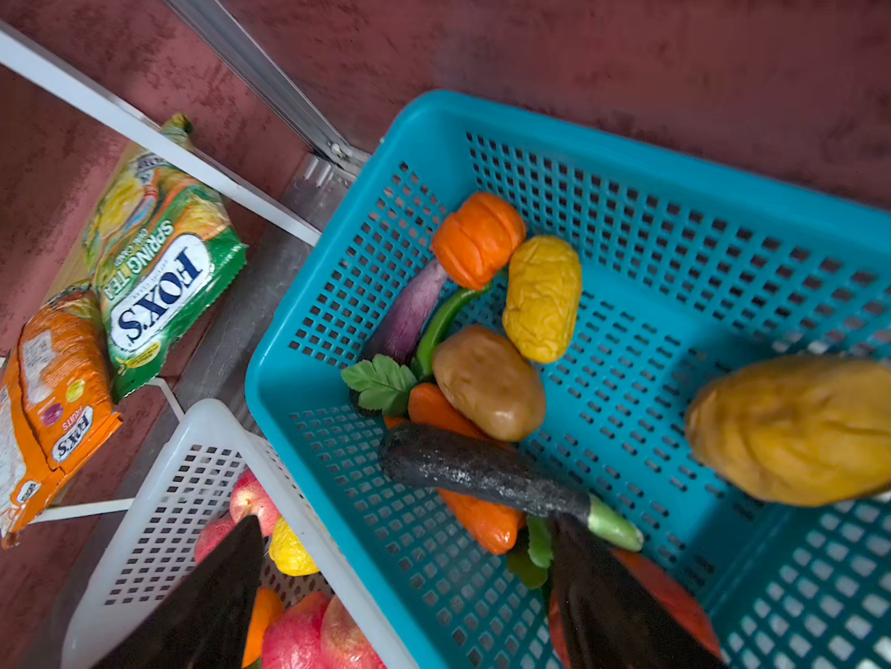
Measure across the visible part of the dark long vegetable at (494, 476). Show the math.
Physical span ~ 14.5 cm
Edges: (384, 445), (615, 512)
Span in pixels = sqrt((615 - 384)**2 + (512 - 445)**2) = 241 px
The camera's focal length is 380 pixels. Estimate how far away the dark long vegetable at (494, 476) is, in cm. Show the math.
Depth = focal length * physical span / span in pixels = 380 * 14.5 / 241 = 22.9 cm
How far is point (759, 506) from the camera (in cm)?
21.5
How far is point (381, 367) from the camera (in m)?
0.302
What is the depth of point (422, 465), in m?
0.248
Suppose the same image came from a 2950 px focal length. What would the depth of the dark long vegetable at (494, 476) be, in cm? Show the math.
Depth = focal length * physical span / span in pixels = 2950 * 14.5 / 241 = 177.5 cm
